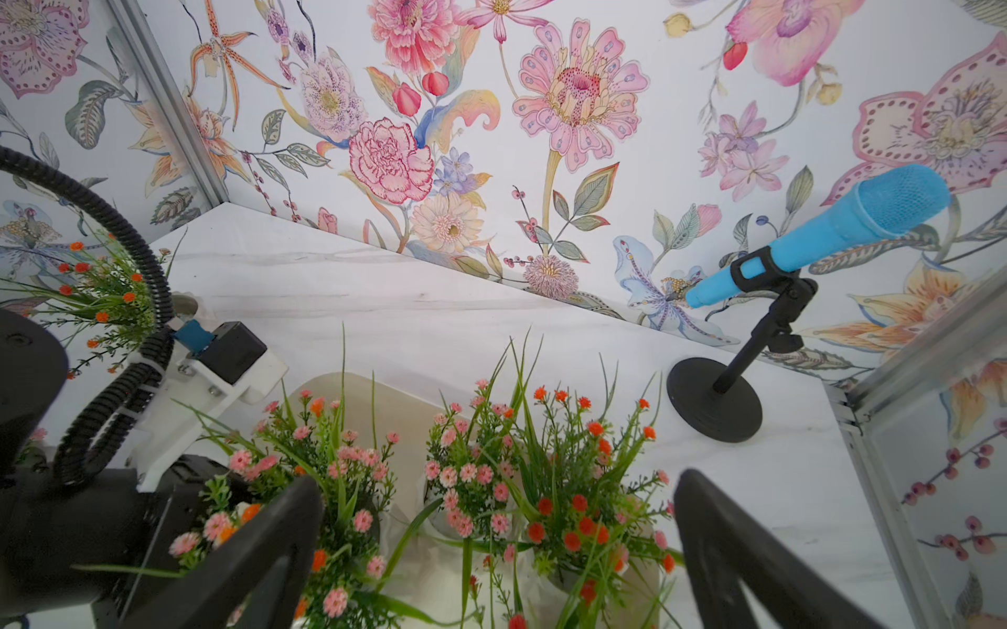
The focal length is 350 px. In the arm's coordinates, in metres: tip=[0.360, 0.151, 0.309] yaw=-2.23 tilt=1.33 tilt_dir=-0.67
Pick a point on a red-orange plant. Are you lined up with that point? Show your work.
Red-orange plant: at (578, 501)
Going straight down, the gripper lands: below the picture
Offset right in the picture: about 0.060 m
Offset up in the picture: about 0.054 m
Picture right, in the arm's axes = (cos(yaw), sin(yaw)) = (cos(-2.23), sin(-2.23)) = (-0.612, -0.790)
Picture up, in the arm's axes = (-sin(yaw), cos(yaw)) = (0.790, -0.612)
Move = offset right * picture right + offset up * picture up = 0.060 * (-0.612, -0.790) + 0.054 * (0.790, -0.612) = (0.006, -0.080) m
Target = tip + move = (0.360, 0.151) + (0.006, -0.080) = (0.366, 0.071) m
Distance to move = sqrt(0.006^2 + (-0.080)^2) = 0.080 m
Lined up (within 0.02 m)? 0.080 >= 0.02, so no
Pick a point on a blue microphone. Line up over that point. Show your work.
Blue microphone: at (850, 229)
Going straight down, the gripper lands: below the picture
Offset right in the picture: about 0.293 m
Offset up in the picture: about 0.217 m
Picture right, in the arm's axes = (cos(yaw), sin(yaw)) = (cos(-2.23), sin(-2.23)) = (-0.612, -0.790)
Picture up, in the arm's axes = (-sin(yaw), cos(yaw)) = (0.790, -0.612)
Move = offset right * picture right + offset up * picture up = 0.293 * (-0.612, -0.790) + 0.217 * (0.790, -0.612) = (-0.008, -0.364) m
Target = tip + move = (0.360, 0.151) + (-0.008, -0.364) = (0.352, -0.213) m
Distance to move = sqrt((-0.008)^2 + (-0.364)^2) = 0.364 m
Lined up already (within 0.02 m)? 0.364 >= 0.02, so no
